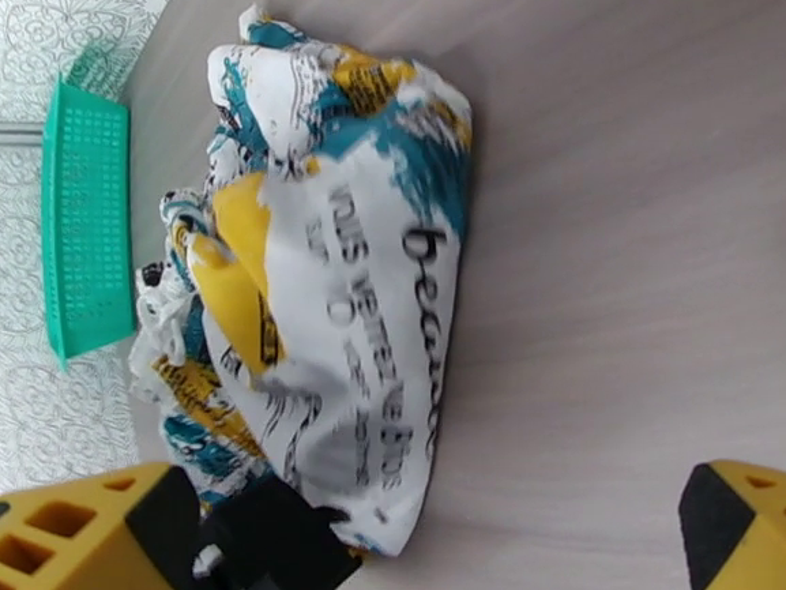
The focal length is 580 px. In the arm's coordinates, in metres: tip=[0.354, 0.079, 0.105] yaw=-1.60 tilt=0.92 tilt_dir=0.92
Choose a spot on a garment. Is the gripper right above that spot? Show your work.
Garment: pixel (318, 240)
Going straight down, the gripper lands at: (685, 386)
Offset right in the image ~ -0.113 m
Offset up in the image ~ 0.043 m
Image right, in the arm's axes = (cos(yaw), sin(yaw)) = (cos(-1.60), sin(-1.60)) = (-0.029, -1.000)
Image up, in the arm's axes = (-sin(yaw), cos(yaw)) = (1.000, -0.029)
Move = offset right * image right + offset up * image up = -0.113 * (-0.029, -1.000) + 0.043 * (1.000, -0.029) = (0.046, 0.112) m
Target = tip + move = (0.354, 0.079) + (0.046, 0.112) = (0.400, 0.191) m
Distance to move = sqrt(0.046**2 + 0.112**2) = 0.121 m
Lined up (within 0.02 m)? 0.121 >= 0.02, so no
